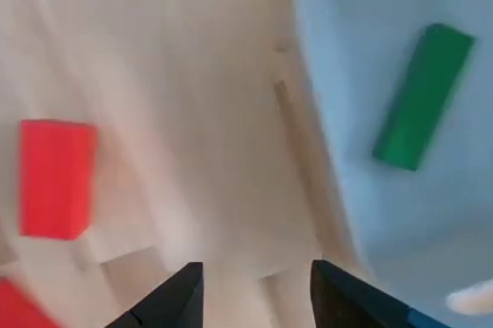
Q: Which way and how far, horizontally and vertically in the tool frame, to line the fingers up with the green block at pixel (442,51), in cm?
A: It's 10.5 centimeters to the right and 6.4 centimeters up in the gripper's frame.
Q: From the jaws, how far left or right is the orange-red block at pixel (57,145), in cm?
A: Close to 9.6 centimeters to the left.
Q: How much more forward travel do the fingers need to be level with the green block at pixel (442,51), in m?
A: The green block at pixel (442,51): 0.124 meters.
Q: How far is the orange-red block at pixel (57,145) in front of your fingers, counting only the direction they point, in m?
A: 0.094 meters more.
